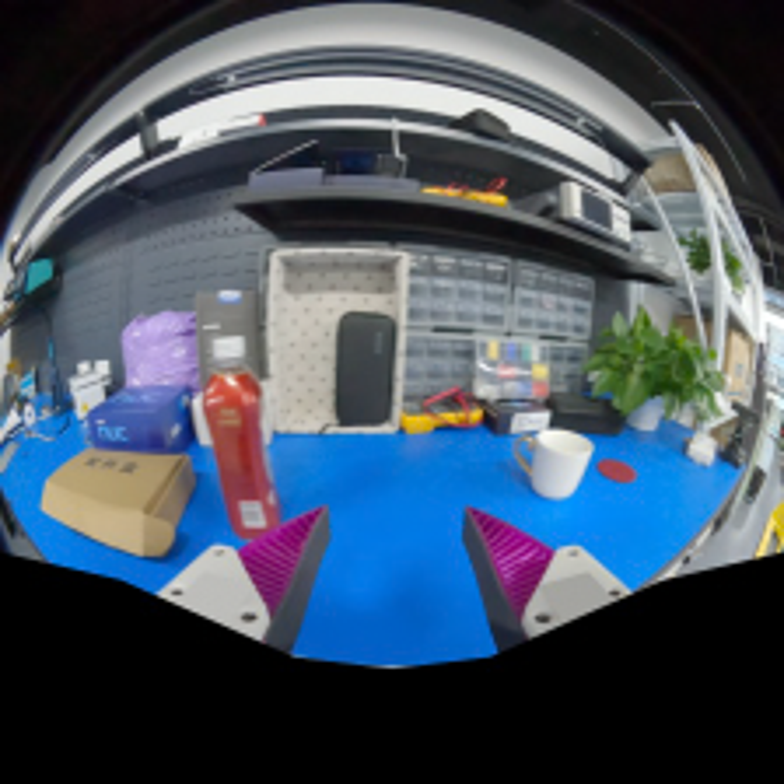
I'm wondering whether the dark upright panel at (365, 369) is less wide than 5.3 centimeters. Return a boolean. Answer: false
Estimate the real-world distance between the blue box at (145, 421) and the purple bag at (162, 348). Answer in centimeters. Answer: Best guess: 21.5 centimeters.
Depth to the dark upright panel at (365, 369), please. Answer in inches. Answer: Maybe 22.4 inches.
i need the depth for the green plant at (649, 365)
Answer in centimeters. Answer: 48.0 centimeters from the camera.
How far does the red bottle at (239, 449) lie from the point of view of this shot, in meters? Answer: About 0.258 meters from the camera.
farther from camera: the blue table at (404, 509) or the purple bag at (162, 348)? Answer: The purple bag sits farther back.
